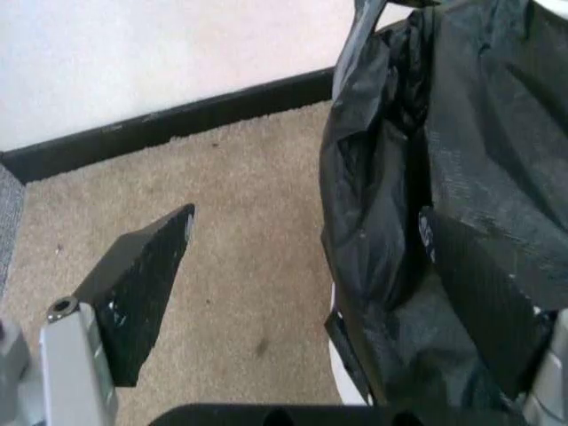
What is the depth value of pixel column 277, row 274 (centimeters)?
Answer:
42.3 cm.
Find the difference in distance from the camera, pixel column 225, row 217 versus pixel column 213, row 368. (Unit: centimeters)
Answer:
Something like 8.2 cm.
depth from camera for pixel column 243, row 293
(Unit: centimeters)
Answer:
I'd say 41.5 cm.
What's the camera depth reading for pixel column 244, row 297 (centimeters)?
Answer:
Pixel column 244, row 297 sits about 41.3 cm away.
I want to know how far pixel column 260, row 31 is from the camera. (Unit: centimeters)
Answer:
About 43.0 cm.
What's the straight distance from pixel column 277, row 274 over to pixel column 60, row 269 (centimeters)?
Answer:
Roughly 33.3 cm in a straight line.
